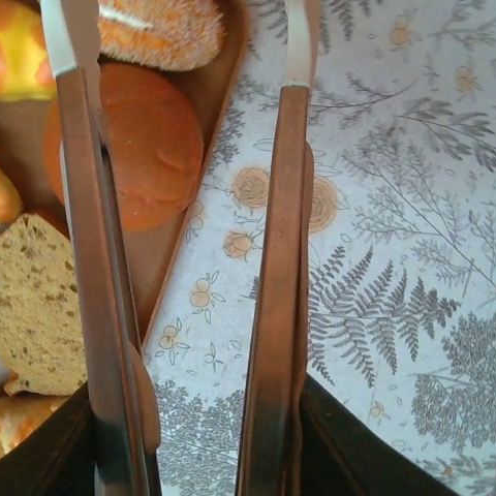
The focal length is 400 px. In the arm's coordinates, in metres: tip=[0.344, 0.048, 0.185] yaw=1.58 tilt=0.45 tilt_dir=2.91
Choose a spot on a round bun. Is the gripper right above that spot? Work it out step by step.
Round bun: at (147, 145)
Going straight down, the gripper lands at: (167, 296)
Gap right in the picture: about -0.011 m
Gap up in the picture: about 0.085 m
Picture right, in the arm's axes = (cos(yaw), sin(yaw)) = (cos(1.58), sin(1.58)) = (-0.009, 1.000)
Picture up, in the arm's axes = (-sin(yaw), cos(yaw)) = (-1.000, -0.009)
Move = gap right * picture right + gap up * picture up = -0.011 * (-0.009, 1.000) + 0.085 * (-1.000, -0.009) = (-0.085, -0.012) m
Goal = tip + move = (0.344, 0.048) + (-0.085, -0.012) = (0.259, 0.036) m
Distance to move = sqrt((-0.085)^2 + (-0.012)^2) = 0.086 m
Lined up (within 0.02 m)? 0.086 >= 0.02, so no
